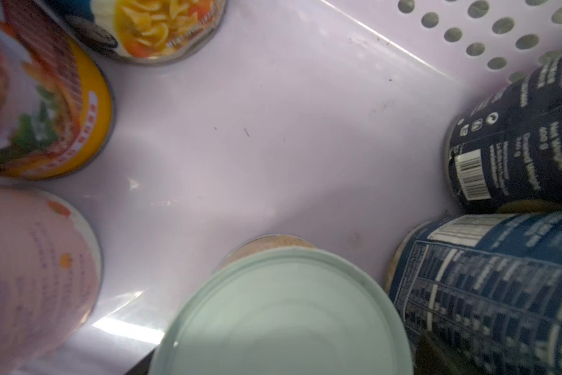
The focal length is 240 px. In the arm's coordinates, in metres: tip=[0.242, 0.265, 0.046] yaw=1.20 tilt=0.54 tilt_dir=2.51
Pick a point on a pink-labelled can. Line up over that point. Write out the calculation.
Pink-labelled can: at (17, 280)
Going straight down, the gripper lands at: (302, 348)
Error right in the image ≈ -0.094 m
Error up in the image ≈ 0.028 m
Image right, in the arm's axes = (cos(yaw), sin(yaw)) = (cos(1.20), sin(1.20)) = (0.362, 0.932)
Image up, in the arm's axes = (-sin(yaw), cos(yaw)) = (-0.932, 0.362)
Move = error right × image right + error up × image up = -0.094 × (0.362, 0.932) + 0.028 × (-0.932, 0.362) = (-0.060, -0.077) m
Target = tip + move = (0.242, 0.265) + (-0.060, -0.077) = (0.182, 0.188) m
Distance to move = √((-0.060)² + (-0.077)²) = 0.098 m
Lined up to begin with (within 0.02 m)? 0.098 ≥ 0.02, so no
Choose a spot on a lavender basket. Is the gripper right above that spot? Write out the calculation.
Lavender basket: at (477, 33)
Going straight down, the gripper lands at: (302, 348)
Error right in the image ≈ 0.087 m
Error up in the image ≈ 0.135 m
Image right, in the arm's axes = (cos(yaw), sin(yaw)) = (cos(1.20), sin(1.20)) = (0.362, 0.932)
Image up, in the arm's axes = (-sin(yaw), cos(yaw)) = (-0.932, 0.362)
Move = error right × image right + error up × image up = 0.087 × (0.362, 0.932) + 0.135 × (-0.932, 0.362) = (-0.094, 0.130) m
Target = tip + move = (0.242, 0.265) + (-0.094, 0.130) = (0.148, 0.395) m
Distance to move = √((-0.094)² + 0.130²) = 0.160 m
Lined up (within 0.02 m)? 0.160 ≥ 0.02, so no
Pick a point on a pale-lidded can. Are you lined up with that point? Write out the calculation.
Pale-lidded can: at (280, 329)
Going straight down, the gripper lands at: (302, 348)
Error right in the image ≈ -0.011 m
Error up in the image ≈ 0.017 m
Image right, in the arm's axes = (cos(yaw), sin(yaw)) = (cos(1.20), sin(1.20)) = (0.362, 0.932)
Image up, in the arm's axes = (-sin(yaw), cos(yaw)) = (-0.932, 0.362)
Move = error right × image right + error up × image up = -0.011 × (0.362, 0.932) + 0.017 × (-0.932, 0.362) = (-0.020, -0.004) m
Target = tip + move = (0.242, 0.265) + (-0.020, -0.004) = (0.222, 0.261) m
Distance to move = √((-0.020)² + (-0.004)²) = 0.02040 m
Lined up (within 0.02 m)? 0.02040 ≥ 0.02, so no
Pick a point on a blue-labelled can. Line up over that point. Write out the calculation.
Blue-labelled can: at (533, 298)
Going straight down, the gripper lands at: (302, 348)
Error right in the image ≈ 0.056 m
Error up in the image ≈ 0.027 m
Image right, in the arm's axes = (cos(yaw), sin(yaw)) = (cos(1.20), sin(1.20)) = (0.362, 0.932)
Image up, in the arm's axes = (-sin(yaw), cos(yaw)) = (-0.932, 0.362)
Move = error right × image right + error up × image up = 0.056 × (0.362, 0.932) + 0.027 × (-0.932, 0.362) = (-0.005, 0.062) m
Target = tip + move = (0.242, 0.265) + (-0.005, 0.062) = (0.237, 0.327) m
Distance to move = √((-0.005)² + 0.062²) = 0.062 m
Lined up to begin with (within 0.02 m)? 0.062 ≥ 0.02, so no
